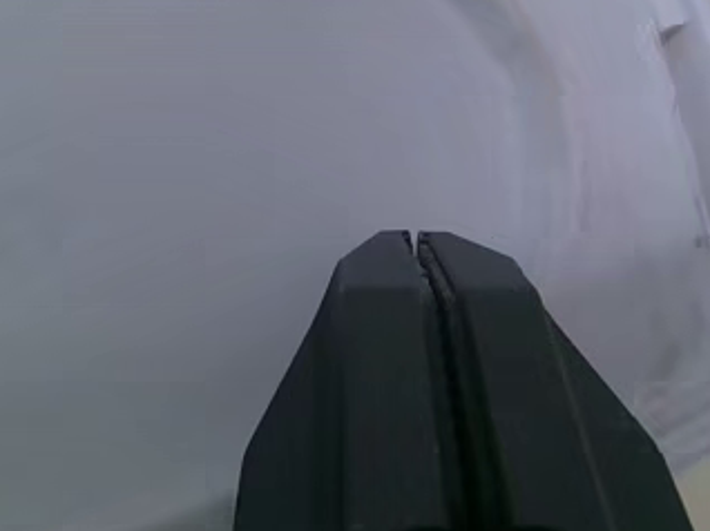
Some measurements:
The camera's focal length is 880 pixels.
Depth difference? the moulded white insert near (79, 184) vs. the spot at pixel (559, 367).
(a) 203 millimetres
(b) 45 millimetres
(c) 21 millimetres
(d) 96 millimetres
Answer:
c
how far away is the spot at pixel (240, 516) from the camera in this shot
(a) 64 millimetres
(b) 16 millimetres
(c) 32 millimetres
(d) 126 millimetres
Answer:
a
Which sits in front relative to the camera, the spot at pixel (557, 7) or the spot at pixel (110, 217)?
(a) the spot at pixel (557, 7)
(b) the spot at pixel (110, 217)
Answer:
b
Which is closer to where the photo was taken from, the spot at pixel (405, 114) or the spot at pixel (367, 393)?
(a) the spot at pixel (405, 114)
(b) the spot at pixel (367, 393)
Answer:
b
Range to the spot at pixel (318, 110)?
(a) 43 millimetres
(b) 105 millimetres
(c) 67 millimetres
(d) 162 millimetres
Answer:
b
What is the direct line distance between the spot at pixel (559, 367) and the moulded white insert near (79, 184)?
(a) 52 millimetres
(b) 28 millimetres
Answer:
a
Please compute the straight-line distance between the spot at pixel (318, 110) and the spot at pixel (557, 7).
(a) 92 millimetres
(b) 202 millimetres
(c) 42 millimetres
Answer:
c
